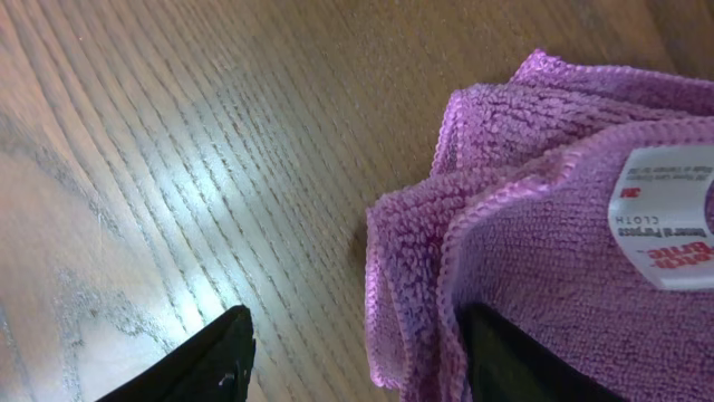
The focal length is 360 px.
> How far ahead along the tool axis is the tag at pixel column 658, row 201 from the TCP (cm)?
1.4 centimeters.
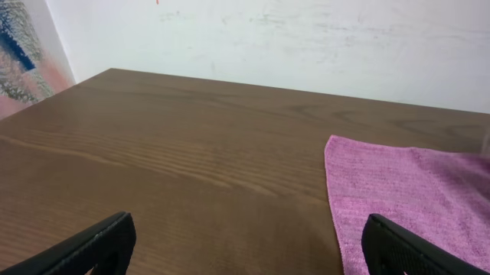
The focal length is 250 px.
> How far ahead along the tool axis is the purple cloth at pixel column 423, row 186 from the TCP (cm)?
20.8 centimeters.
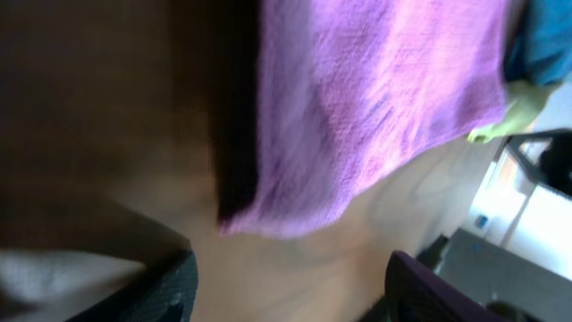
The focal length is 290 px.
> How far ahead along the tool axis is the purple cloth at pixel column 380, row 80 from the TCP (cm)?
5.7 centimeters.
